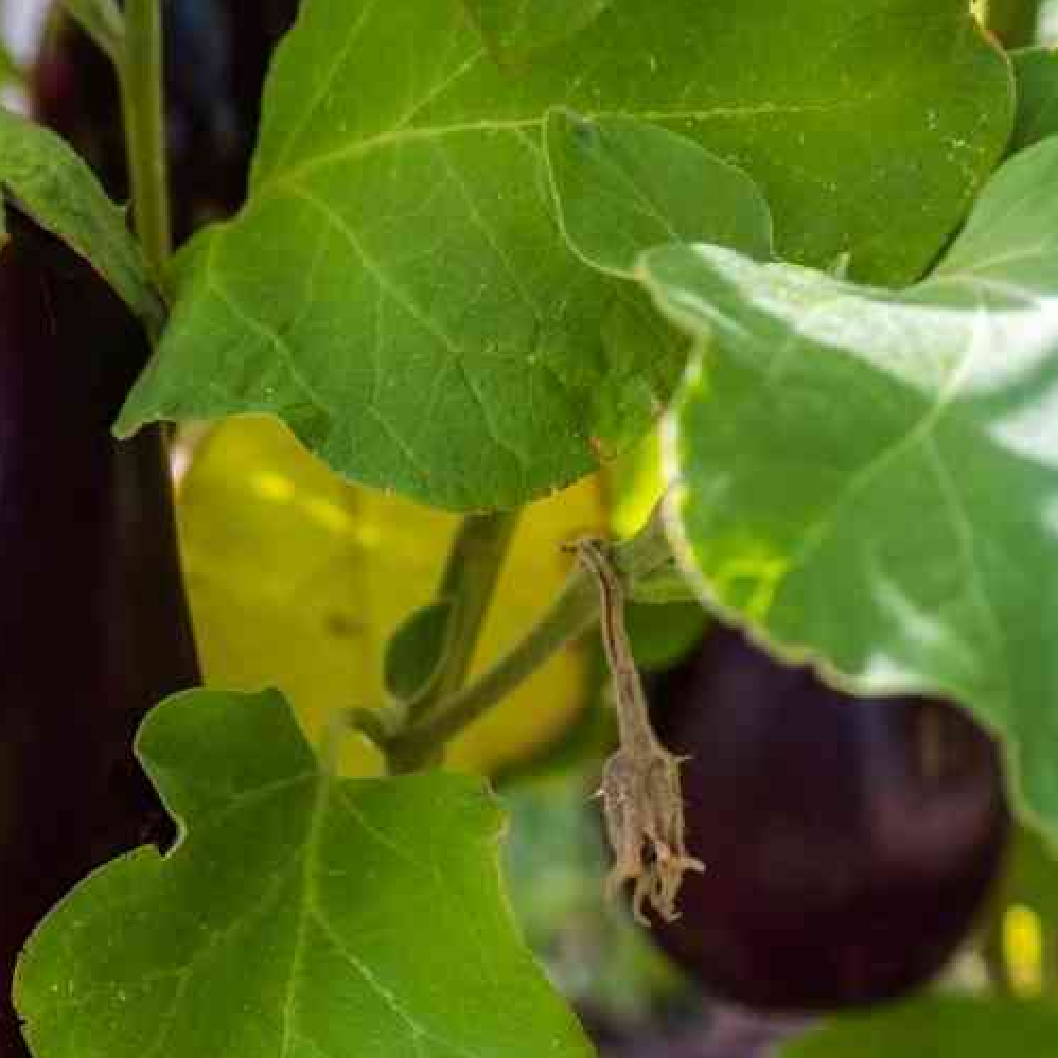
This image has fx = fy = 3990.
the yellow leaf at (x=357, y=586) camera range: 30.7 in
